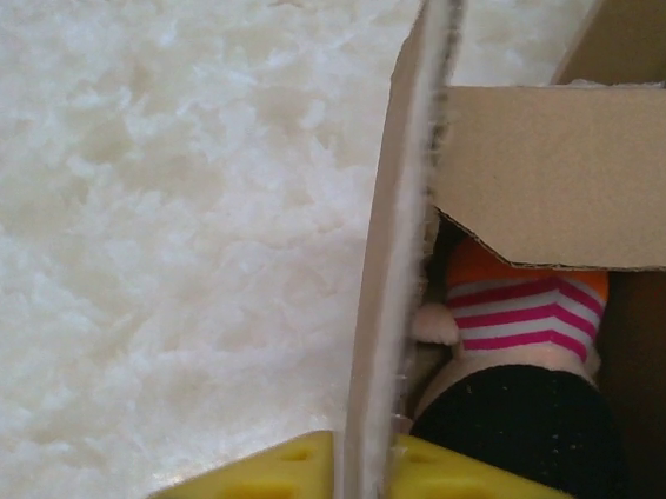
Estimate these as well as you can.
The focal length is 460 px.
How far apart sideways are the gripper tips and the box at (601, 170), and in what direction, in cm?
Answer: right: 7.4
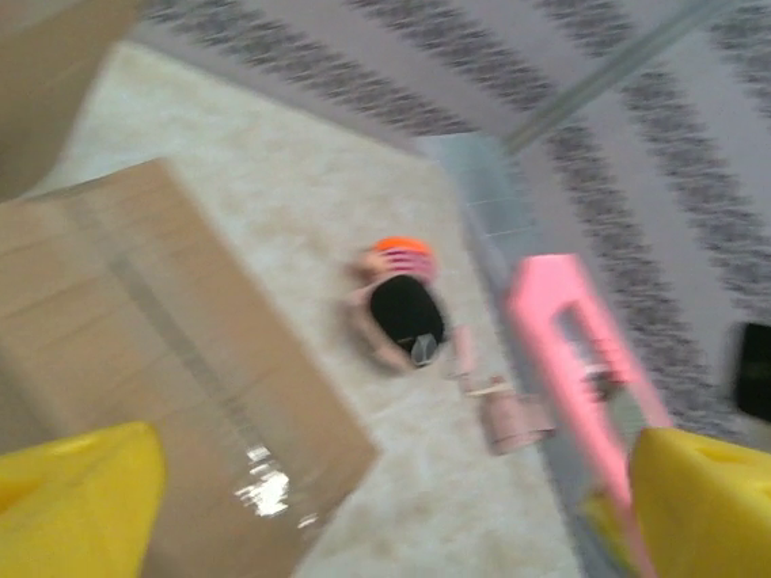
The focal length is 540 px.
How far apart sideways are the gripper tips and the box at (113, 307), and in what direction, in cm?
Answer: left: 14.2
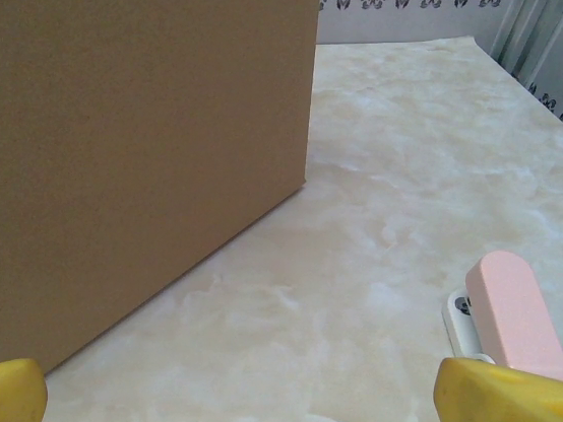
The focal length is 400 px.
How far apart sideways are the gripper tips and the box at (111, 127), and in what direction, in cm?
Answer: left: 4.4
